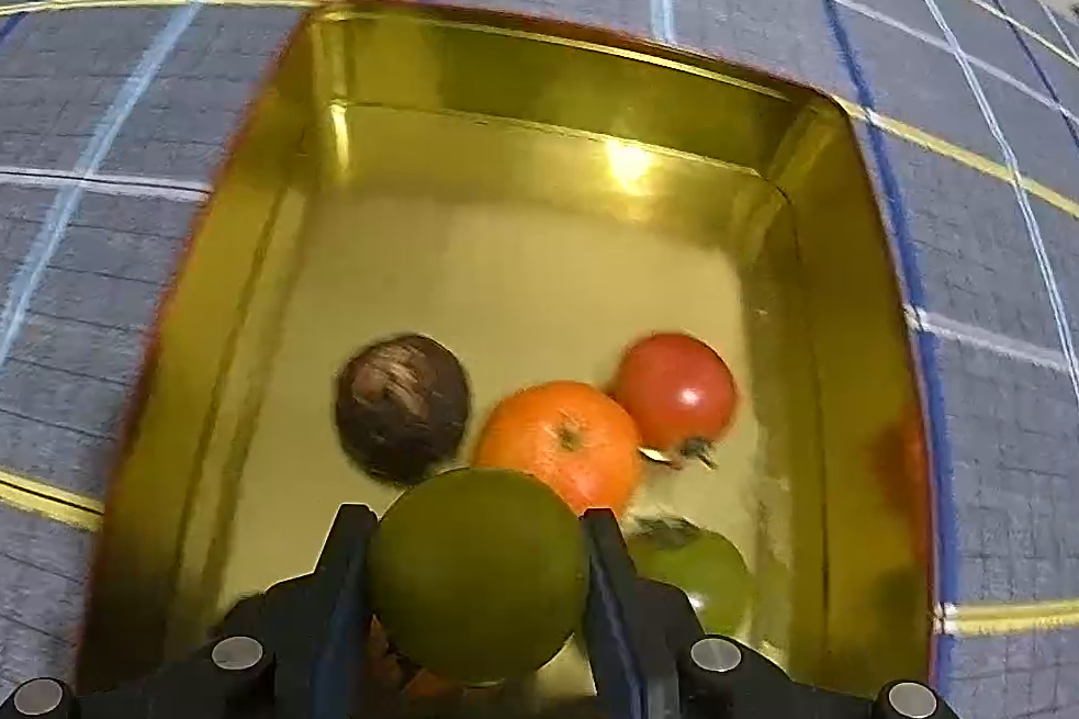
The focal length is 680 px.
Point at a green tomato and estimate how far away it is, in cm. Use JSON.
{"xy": [701, 574], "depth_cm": 13.4}
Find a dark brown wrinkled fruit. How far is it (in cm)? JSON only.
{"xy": [402, 406], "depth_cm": 15.6}
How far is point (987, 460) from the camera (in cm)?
18.7
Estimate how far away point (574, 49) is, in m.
0.19
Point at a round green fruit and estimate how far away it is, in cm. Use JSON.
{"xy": [476, 574], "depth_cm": 9.5}
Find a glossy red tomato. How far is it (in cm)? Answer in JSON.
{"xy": [676, 390], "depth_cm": 15.9}
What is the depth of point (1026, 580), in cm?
16.8
